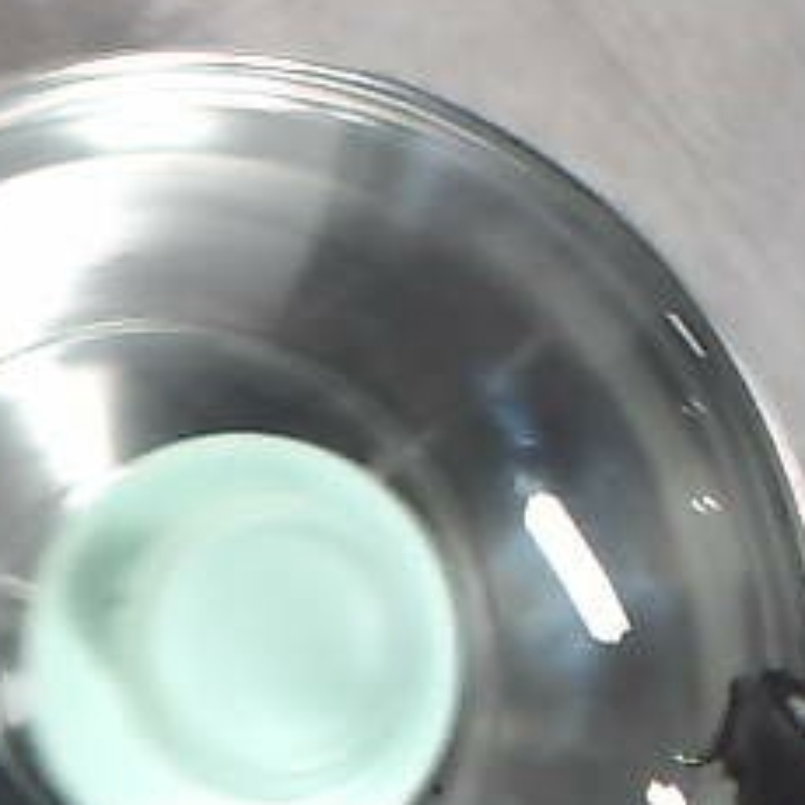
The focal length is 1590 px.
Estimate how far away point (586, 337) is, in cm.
21.2
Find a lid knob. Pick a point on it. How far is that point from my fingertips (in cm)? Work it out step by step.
Where the fingertips would meet: at (217, 730), depth ≈ 12.3 cm
Lid knob: at (239, 656), depth ≈ 15.4 cm
Forward = object depth - fingertip depth = 15.4 - 12.3 = 3.1 cm
Right of the fingertips ≈ 0.2 cm
Down from the fingertips ≈ 0.0 cm
Distance = √(forward² + right² + down²) = √(3.1² + 0.2² + 0.0²) = 3.1 cm
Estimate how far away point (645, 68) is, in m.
0.381
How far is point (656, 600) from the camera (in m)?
0.209
